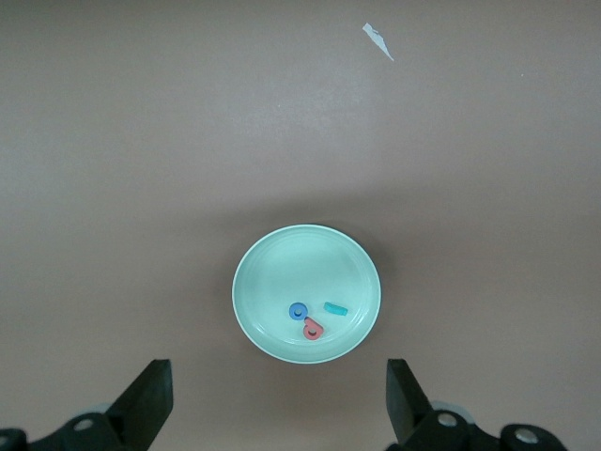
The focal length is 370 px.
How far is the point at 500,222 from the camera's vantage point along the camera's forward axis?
0.485m

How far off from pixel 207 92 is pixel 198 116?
3.2cm

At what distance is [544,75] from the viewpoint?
0.446 metres

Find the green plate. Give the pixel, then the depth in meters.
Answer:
(301,262), 0.496 meters

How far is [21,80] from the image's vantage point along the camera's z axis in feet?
1.494

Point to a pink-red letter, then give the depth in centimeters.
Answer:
[313,329], 51.1 centimeters

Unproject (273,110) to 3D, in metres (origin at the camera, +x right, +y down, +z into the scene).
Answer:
(-0.037, -0.150, 0.459)

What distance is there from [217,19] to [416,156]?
11.77 inches

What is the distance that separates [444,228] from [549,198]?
142 mm

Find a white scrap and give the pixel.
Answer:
[377,39]

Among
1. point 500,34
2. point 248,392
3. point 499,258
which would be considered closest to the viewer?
point 500,34

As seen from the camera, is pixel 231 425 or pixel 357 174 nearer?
pixel 357 174

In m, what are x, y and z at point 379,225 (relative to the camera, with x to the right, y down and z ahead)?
(0.102, -0.005, 0.488)

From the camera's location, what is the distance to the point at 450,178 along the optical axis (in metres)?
0.474

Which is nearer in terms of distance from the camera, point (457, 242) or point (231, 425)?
point (457, 242)

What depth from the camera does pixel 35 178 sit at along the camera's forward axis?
0.481 metres

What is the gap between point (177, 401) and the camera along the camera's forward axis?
0.548 m

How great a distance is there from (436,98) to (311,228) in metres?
0.227

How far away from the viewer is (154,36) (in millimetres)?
443

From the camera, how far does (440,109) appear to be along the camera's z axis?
0.456 meters
